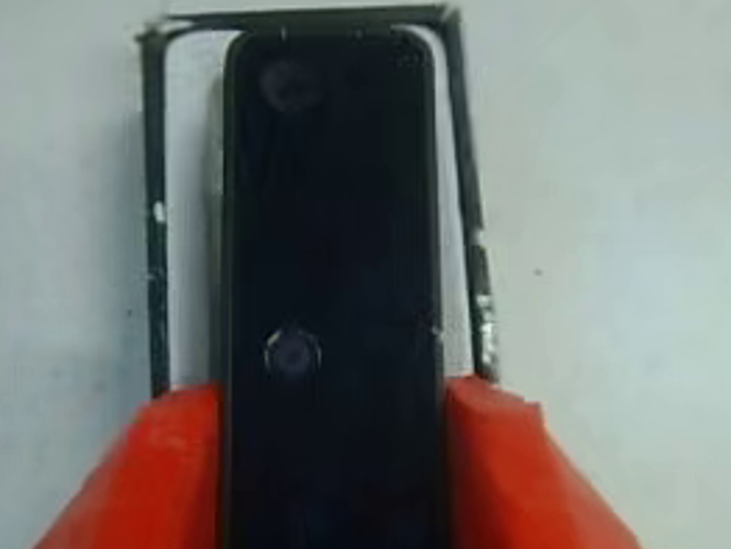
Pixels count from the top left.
As far as I can tell, the point at 140,399 is 127 millimetres from the camera.
As far as I can tell, the point at 657,157 is 149 millimetres from the camera.
As far as I can tell, the point at 671,124 is 152 millimetres from the camera.
As far as I can tell, the point at 260,408 is 104 millimetres from the camera.
As far as I can tell, the point at 249,447 is 102 millimetres from the camera.
As far as I can tell, the point at 662,135 is 151 millimetres from the camera.
Looking through the camera, the point at 643,40 is about 157 millimetres away.
Taking depth into account, the point at 643,40 and the point at 657,157 are 22 millimetres apart.
